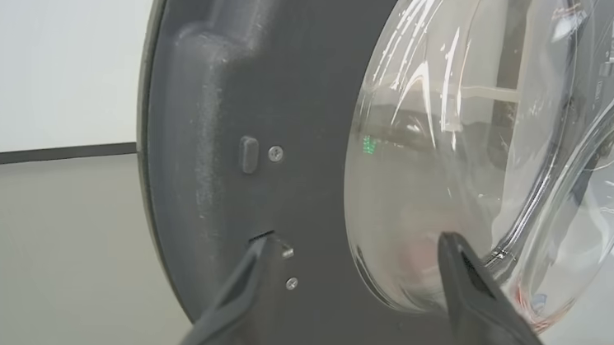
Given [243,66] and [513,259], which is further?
[513,259]

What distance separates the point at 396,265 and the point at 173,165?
0.138m

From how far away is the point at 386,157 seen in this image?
20.9cm

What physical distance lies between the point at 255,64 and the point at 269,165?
0.043m

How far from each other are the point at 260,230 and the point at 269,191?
0.018 metres

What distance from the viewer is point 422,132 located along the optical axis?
20.2 cm

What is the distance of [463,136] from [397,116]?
3.8cm

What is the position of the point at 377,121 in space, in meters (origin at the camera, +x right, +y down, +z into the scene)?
(0.036, -0.026, 0.203)

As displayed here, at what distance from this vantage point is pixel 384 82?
0.652 feet

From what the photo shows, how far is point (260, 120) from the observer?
17.1 cm

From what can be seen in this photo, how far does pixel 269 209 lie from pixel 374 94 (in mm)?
76

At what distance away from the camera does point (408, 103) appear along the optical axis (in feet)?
0.655

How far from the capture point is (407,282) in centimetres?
24.4

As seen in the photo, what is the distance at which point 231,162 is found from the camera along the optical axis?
0.554ft

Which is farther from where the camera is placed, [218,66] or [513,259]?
[513,259]

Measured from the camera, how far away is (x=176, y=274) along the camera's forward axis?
0.177 m

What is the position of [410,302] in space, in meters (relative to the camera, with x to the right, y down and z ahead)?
(0.067, 0.085, 0.257)

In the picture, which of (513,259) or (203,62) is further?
(513,259)

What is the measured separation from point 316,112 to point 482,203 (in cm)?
11.1

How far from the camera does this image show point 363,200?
8.55 inches

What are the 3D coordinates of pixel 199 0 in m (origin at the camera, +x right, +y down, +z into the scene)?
(-0.041, -0.067, 0.164)
